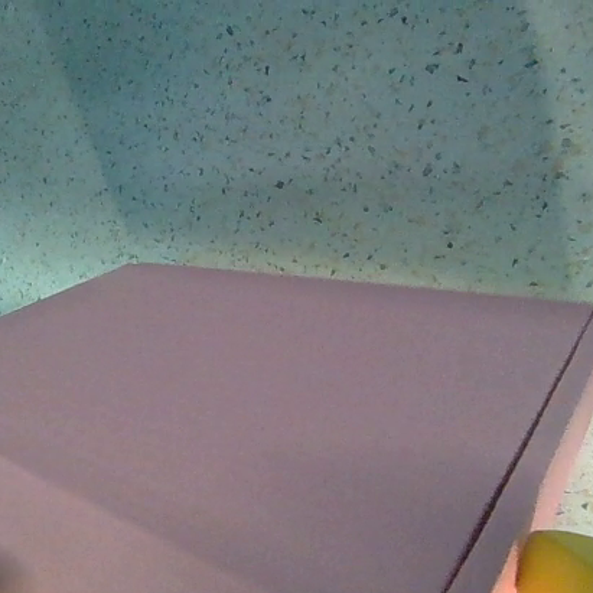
Input: How much farther forward along the approach axis is the box at column 240, row 433 than the fingertips (inches)? Roughly is fine. Number only.
Output: 2
